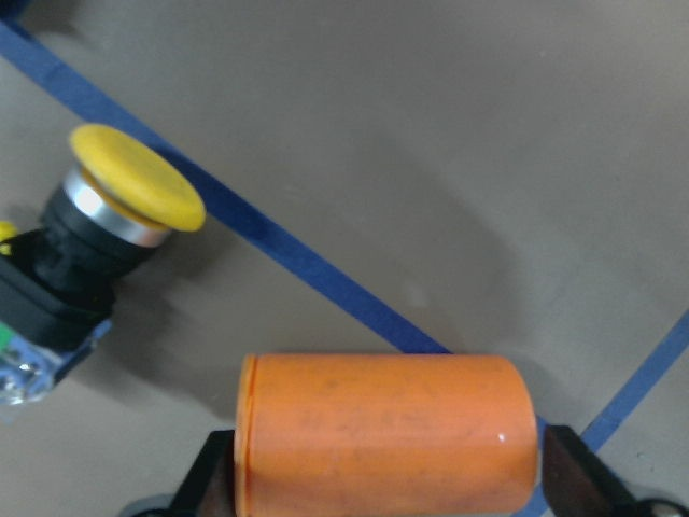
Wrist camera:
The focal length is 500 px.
### Tell me where the smooth orange plastic cylinder is, measured from the fingertips: x, y, z in mm, camera axes x right, y down, z forward.
(-14, -12, -29)

### To reach the yellow button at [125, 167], what x, y, z offset in mm should be added to the fingertip position? Axes are the camera's: x right, y down, z forward.
(-68, -81, -36)

